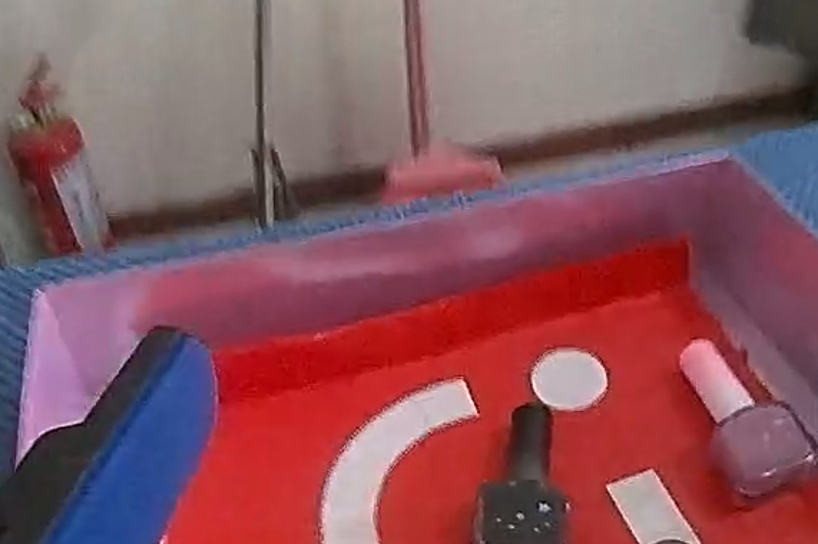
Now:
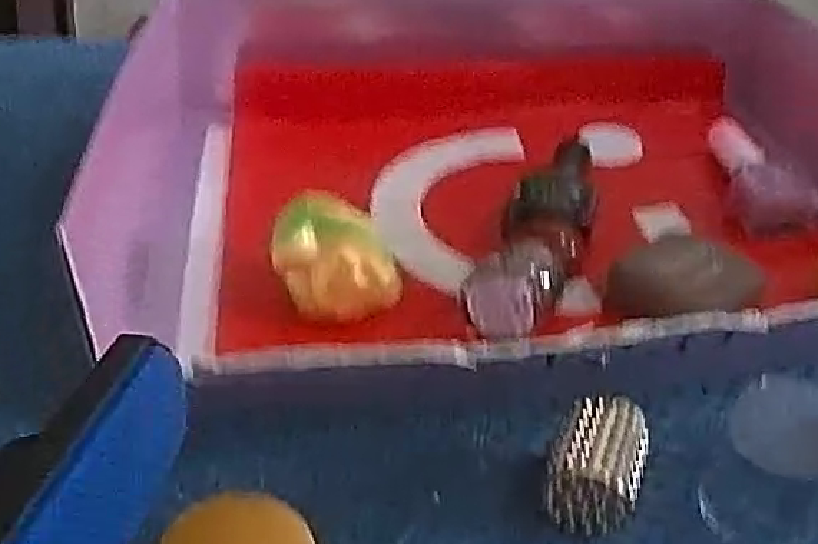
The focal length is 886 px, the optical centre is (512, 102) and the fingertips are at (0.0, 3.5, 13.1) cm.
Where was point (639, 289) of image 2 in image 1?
out of view
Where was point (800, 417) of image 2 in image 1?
out of view
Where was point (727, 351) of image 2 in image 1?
out of view
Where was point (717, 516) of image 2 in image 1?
out of view
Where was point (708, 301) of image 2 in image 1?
out of view
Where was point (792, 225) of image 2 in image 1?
[786, 484]
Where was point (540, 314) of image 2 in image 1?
out of view
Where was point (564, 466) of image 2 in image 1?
out of view
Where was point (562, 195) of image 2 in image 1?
[531, 524]
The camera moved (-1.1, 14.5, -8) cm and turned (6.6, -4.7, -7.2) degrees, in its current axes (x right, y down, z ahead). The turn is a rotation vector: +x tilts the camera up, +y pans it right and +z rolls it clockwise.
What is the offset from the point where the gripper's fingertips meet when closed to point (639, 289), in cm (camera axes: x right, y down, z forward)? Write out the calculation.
Match in image 1: out of view, so can't triangulate
Estimated depth: about 30.3 cm
Right of the camera: about 4.5 cm
Down from the camera: about 6.6 cm
Offset = (right, down, depth) - fingertips = (4.5, 6.6, 30.3) - (0.0, 3.5, 13.1) = (4.5, 3.1, 17.2) cm
Would closing now pinch that exact spot? no
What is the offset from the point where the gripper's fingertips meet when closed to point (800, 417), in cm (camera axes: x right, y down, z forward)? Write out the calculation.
Match in image 1: out of view, so can't triangulate
Estimated depth: about 22.5 cm
Right of the camera: about 8.0 cm
Down from the camera: about 8.7 cm
Offset = (right, down, depth) - fingertips = (8.0, 8.7, 22.5) - (0.0, 3.5, 13.1) = (8.0, 5.2, 9.4) cm
Would closing now pinch that exact spot? no
